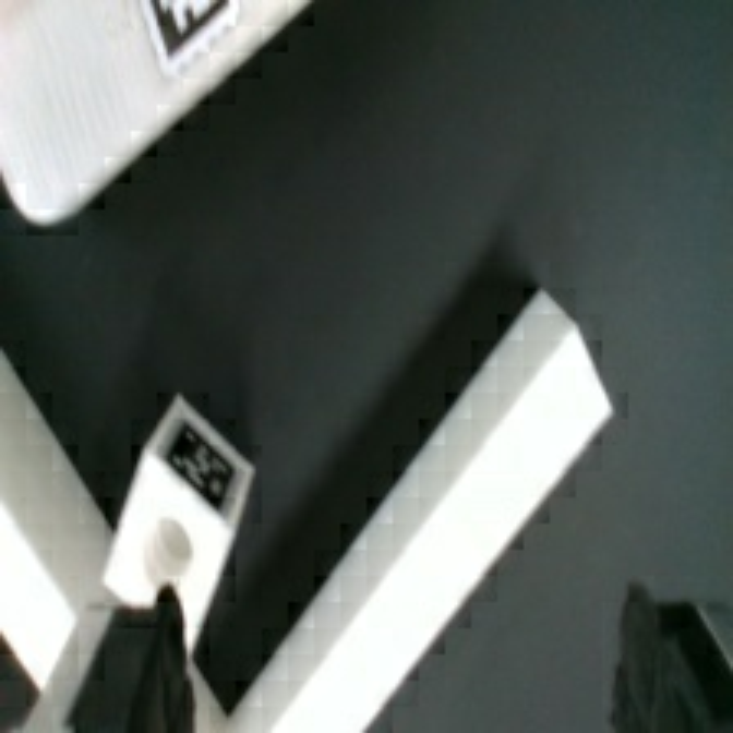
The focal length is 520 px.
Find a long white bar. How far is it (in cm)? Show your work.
Position in the image: (521, 420)
Opposite edges: (381, 507), (480, 582)
Size in the image = √((480 − 381)² + (582 − 507)²) = 124 px
True size ≈ 4.0 cm
Depth = focal length × true size ÷ size in the image = 520 × 4.0 ÷ 124 = 16.8 cm
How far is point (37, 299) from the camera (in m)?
0.177
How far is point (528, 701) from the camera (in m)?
0.208
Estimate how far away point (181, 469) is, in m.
0.161
